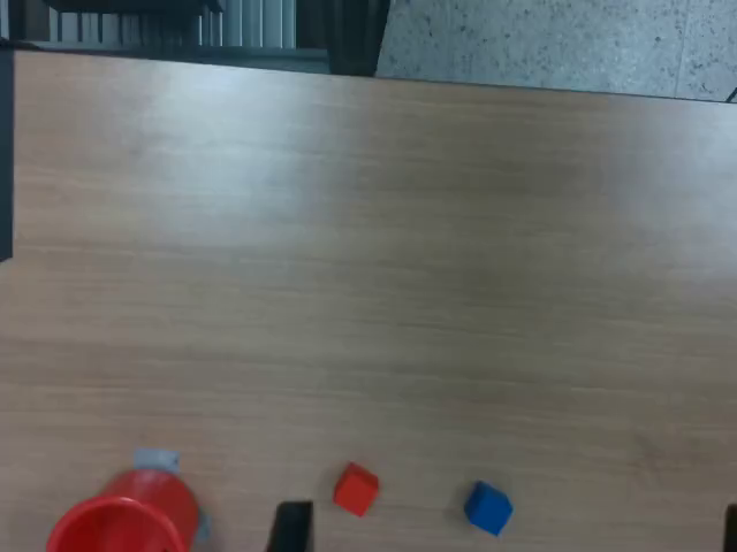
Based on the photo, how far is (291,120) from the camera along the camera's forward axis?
518 millimetres

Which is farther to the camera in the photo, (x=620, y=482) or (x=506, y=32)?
(x=506, y=32)

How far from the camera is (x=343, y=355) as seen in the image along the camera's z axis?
0.54 meters

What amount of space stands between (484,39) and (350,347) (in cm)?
83.4

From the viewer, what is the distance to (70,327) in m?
0.53

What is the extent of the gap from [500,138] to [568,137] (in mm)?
50

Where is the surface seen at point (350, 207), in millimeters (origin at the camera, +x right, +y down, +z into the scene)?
(-13, -53, 527)

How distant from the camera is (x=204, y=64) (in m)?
0.51

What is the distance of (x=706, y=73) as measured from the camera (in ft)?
4.02

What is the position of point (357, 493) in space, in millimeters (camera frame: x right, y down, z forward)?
(-7, 160, 524)

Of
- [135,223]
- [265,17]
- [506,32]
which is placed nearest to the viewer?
[135,223]

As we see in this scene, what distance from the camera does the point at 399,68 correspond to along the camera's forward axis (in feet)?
3.96

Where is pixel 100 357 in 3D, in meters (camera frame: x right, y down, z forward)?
(-0.201, 0.060, 0.535)

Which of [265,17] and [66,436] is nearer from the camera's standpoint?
[66,436]

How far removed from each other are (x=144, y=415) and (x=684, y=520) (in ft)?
1.41

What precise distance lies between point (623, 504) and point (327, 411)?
244 mm

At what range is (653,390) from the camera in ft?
1.80

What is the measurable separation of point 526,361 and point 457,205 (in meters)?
0.13

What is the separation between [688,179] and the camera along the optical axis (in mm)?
531

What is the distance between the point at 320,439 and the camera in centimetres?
54.6

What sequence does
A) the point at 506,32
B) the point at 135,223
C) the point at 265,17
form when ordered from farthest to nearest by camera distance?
the point at 506,32
the point at 265,17
the point at 135,223

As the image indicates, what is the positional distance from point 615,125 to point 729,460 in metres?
0.28
